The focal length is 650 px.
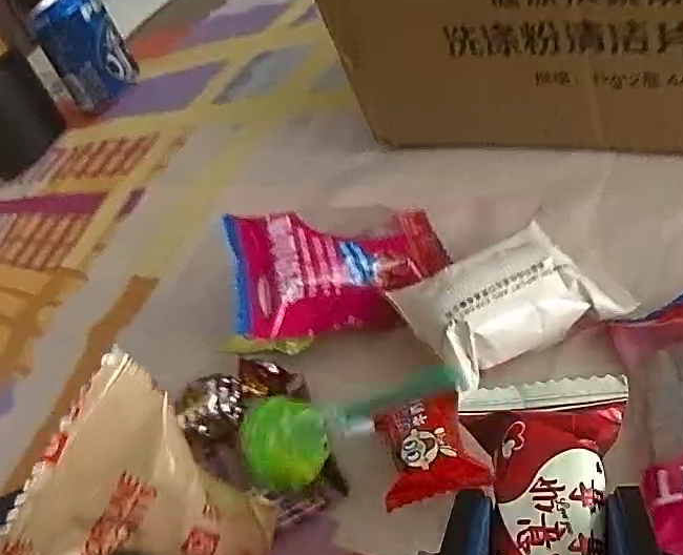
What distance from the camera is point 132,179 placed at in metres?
0.390

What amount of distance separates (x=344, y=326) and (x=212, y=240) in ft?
0.383

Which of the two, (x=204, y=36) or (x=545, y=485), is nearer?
(x=545, y=485)

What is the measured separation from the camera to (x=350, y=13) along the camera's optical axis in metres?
0.230

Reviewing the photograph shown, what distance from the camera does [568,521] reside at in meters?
0.097

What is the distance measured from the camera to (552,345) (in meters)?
0.181

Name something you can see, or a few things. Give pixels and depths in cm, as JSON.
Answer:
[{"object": "scattered snack packets", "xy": [538, 332], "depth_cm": 16.8}, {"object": "red heart-printed candy packet", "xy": [549, 534], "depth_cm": 9.7}]

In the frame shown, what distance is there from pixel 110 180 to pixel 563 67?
0.306m

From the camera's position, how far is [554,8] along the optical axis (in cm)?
18.7

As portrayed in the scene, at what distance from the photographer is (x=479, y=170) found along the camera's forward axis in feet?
0.814

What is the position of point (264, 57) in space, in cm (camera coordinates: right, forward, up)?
(-6.1, 43.3, 15.0)

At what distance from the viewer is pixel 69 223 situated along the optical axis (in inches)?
15.55

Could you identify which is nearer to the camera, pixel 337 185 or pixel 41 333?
pixel 337 185

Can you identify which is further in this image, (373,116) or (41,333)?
(41,333)

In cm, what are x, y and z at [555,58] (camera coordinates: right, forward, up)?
(6.8, 20.2, 7.6)

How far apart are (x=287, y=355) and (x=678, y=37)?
0.543 feet

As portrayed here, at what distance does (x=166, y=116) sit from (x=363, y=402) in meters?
0.313

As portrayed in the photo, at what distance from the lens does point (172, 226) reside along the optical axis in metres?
0.324
